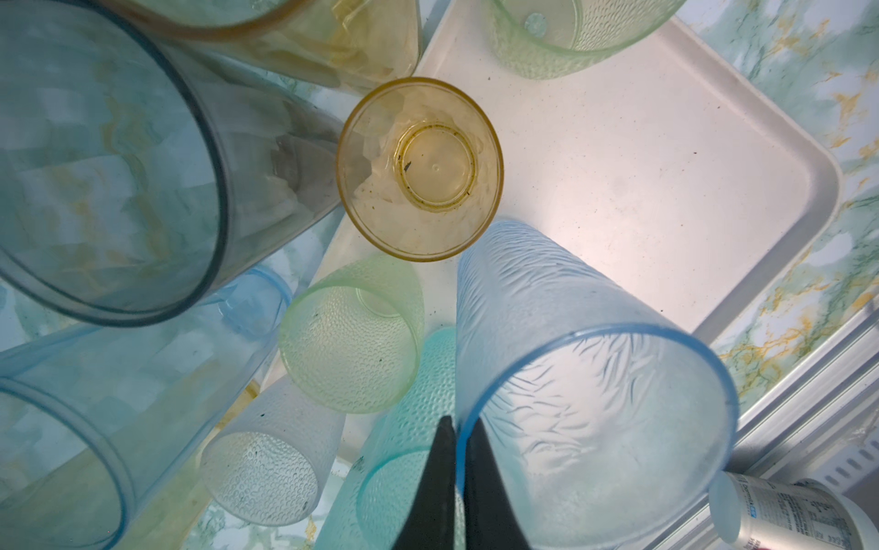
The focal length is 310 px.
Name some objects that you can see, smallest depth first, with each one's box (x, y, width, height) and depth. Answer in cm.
1. clear plastic cup: [201, 377, 144, 149], 18.2 cm
2. white plastic tray: [315, 0, 526, 343], 20.2 cm

